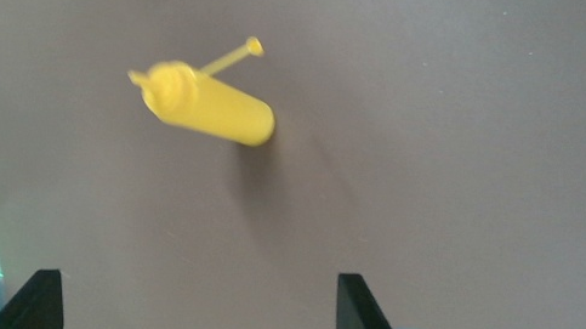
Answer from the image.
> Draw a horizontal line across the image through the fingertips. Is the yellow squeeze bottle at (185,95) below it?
no
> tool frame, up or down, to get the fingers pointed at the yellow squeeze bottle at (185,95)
up
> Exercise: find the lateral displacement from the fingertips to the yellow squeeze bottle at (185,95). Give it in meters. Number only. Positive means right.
-0.024
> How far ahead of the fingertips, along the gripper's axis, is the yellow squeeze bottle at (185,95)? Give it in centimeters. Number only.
19.2
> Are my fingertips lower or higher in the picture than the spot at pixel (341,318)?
higher
